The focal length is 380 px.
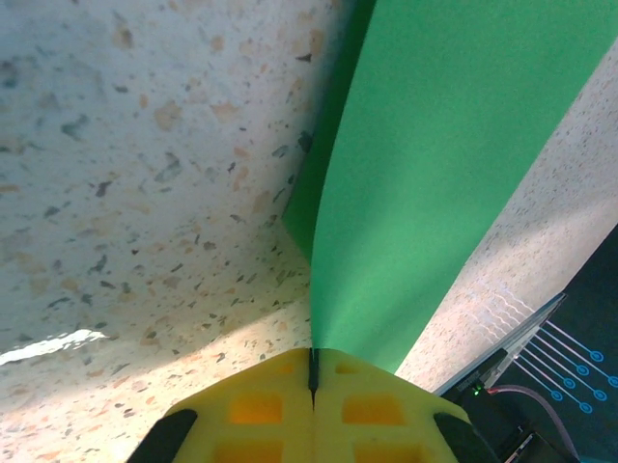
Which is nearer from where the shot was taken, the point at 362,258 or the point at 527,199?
the point at 362,258

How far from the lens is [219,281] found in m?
0.082

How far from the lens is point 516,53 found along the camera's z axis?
0.098 m

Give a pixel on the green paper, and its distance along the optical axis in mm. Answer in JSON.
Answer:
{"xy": [435, 174], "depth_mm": 106}

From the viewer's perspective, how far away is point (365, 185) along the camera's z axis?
8.8 cm

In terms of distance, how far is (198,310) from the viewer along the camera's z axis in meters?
0.083

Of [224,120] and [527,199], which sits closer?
[224,120]

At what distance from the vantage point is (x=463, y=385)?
42.4 cm

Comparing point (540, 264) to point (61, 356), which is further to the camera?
point (540, 264)

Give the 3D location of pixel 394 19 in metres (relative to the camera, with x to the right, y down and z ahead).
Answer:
(0.015, -0.038, 0.067)

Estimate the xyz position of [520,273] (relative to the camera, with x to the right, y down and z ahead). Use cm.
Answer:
(16.2, 3.2, 28.5)

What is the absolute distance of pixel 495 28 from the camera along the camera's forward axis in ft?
0.284

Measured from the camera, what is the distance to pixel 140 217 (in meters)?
0.061

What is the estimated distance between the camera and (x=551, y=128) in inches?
5.76

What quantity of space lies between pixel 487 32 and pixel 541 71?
0.133 feet

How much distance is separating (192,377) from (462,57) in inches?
4.00

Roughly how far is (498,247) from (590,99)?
81 mm

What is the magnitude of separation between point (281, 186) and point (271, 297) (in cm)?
3.4
